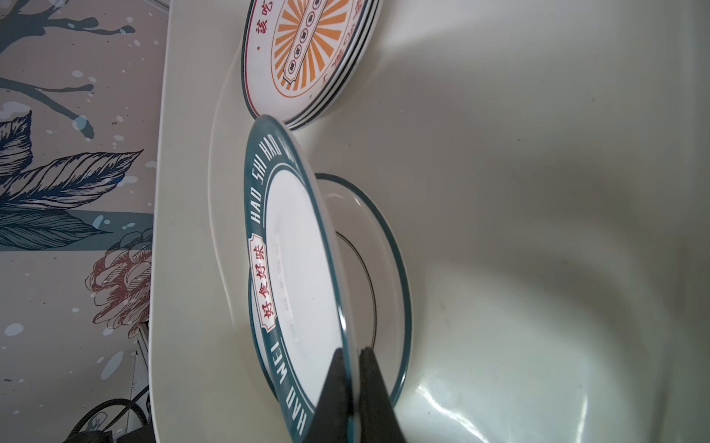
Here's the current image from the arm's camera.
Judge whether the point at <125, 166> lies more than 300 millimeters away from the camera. Yes
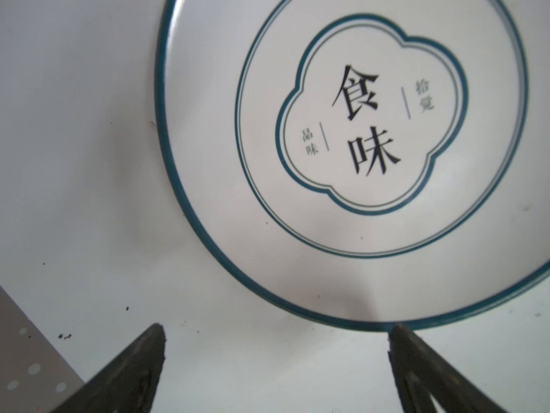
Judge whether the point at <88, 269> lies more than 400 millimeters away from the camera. No
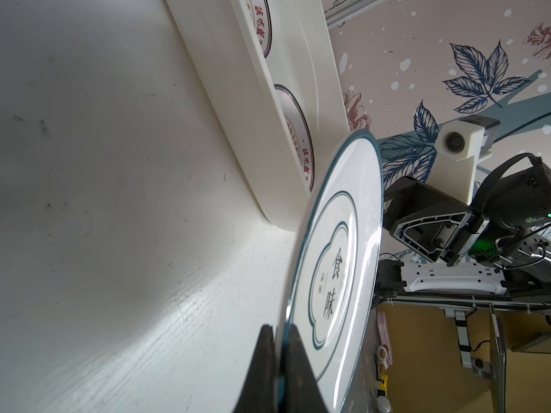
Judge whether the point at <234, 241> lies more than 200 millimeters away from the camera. Yes
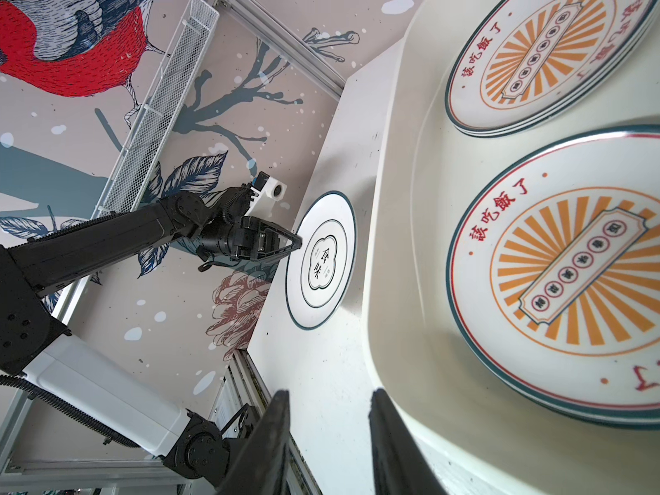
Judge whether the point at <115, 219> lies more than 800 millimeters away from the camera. No
